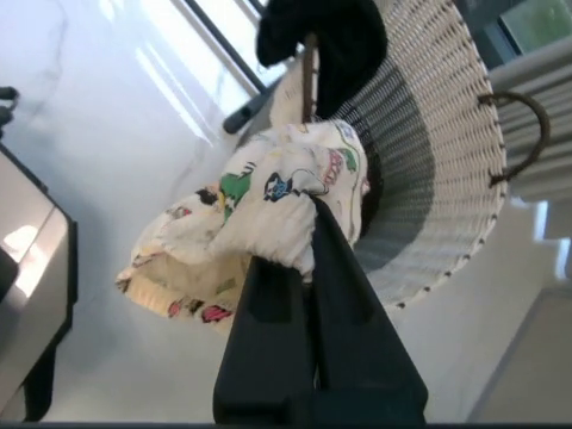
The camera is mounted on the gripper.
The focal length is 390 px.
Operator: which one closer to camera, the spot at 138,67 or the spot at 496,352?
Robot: It looks like the spot at 138,67 is nearer.
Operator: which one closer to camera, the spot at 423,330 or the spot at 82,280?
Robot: It looks like the spot at 82,280 is nearer.
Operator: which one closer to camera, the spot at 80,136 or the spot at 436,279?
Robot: It looks like the spot at 436,279 is nearer.
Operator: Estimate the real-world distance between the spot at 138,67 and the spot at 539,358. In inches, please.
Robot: I get 54.3 in.
